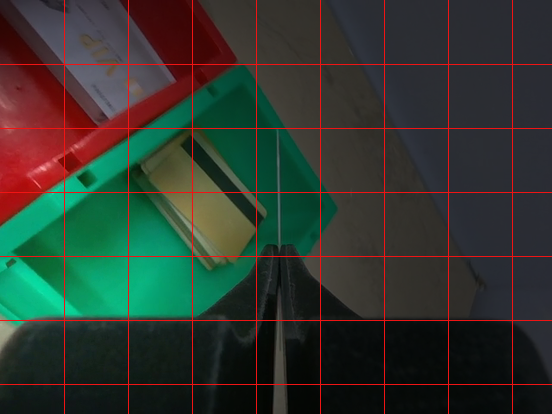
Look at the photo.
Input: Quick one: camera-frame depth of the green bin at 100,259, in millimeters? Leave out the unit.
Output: 234
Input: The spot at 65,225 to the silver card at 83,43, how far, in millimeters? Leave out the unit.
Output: 108
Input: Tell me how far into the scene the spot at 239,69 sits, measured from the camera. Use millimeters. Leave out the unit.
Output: 233
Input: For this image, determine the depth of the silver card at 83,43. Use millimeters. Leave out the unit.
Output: 223
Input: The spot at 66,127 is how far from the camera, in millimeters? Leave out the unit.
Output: 234
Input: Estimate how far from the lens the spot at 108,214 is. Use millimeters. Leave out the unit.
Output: 242
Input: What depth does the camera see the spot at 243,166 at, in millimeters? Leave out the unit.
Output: 281
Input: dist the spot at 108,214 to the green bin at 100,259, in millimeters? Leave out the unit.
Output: 29
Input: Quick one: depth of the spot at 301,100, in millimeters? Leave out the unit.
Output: 388
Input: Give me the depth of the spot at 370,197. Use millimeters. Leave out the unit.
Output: 433
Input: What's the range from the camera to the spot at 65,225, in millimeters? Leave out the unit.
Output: 225
